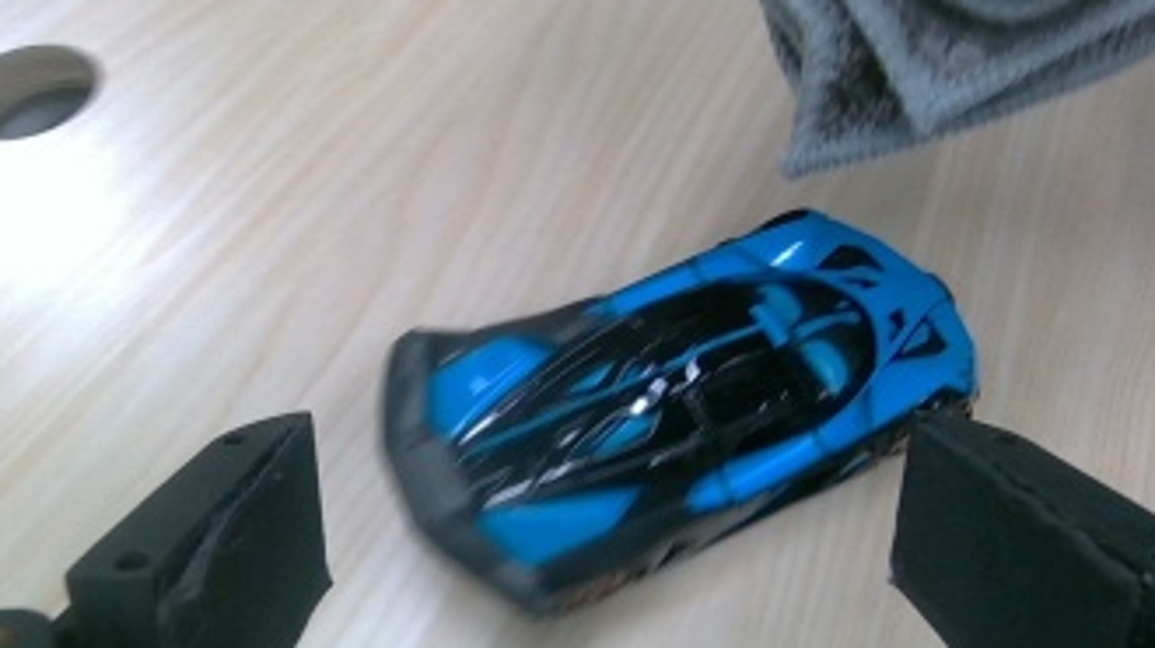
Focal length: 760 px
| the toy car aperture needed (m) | 0.06 |
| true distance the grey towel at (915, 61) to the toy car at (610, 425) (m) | 0.09 |
